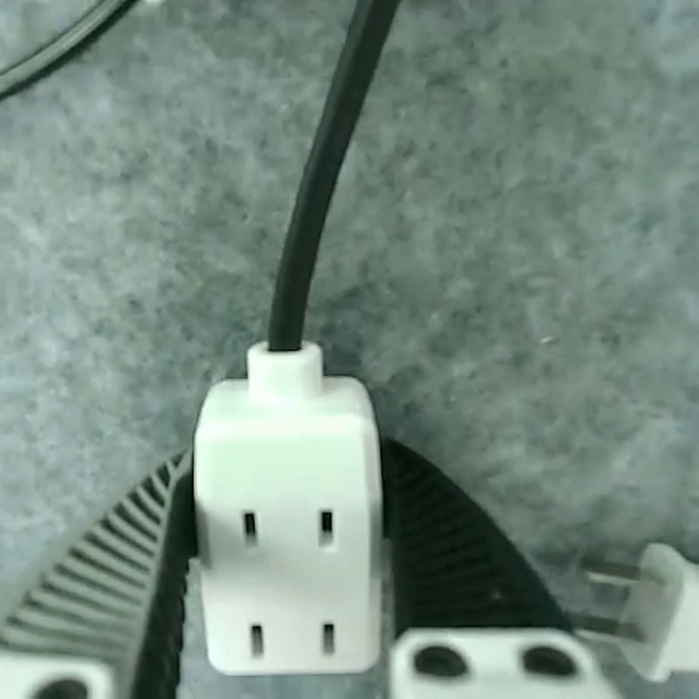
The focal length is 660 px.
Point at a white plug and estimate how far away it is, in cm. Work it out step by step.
Pixel: (287, 437)
Opposite edges: (197, 508), (380, 508)
Span in pixels = 380 - 197 = 183 px
True span ≈ 3.0 cm
Distance from the camera = focal length * true span / span in pixels = 660 * 3.0 / 183 = 10.8 cm
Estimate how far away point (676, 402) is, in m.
0.13
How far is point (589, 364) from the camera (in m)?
0.13
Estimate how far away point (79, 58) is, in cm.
11.5
